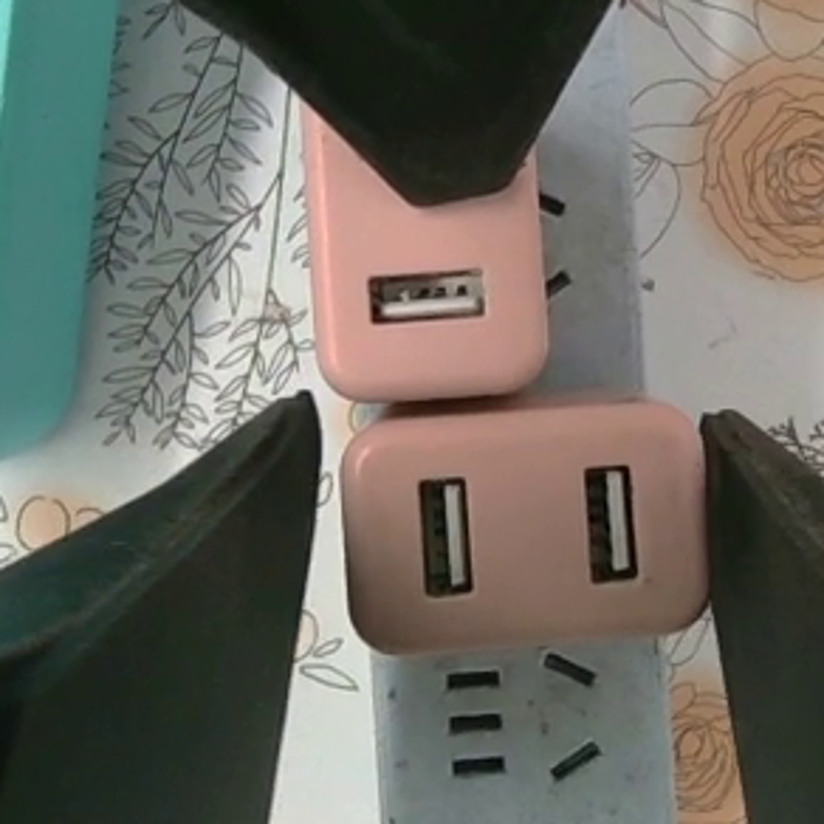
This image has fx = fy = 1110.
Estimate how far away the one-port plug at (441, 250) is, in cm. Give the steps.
Real size ≈ 2.5 cm
Edges: (311, 257), (540, 246)
Size in the image = sqrt((540 - 311)^2 + (257 - 246)^2) = 229 px
Depth = focal length * real size / size in the image = 1110 * 2.5 / 229 = 12.1 cm
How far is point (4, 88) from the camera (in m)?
0.153
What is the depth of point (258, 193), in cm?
19.4
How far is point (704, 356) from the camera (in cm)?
19.6
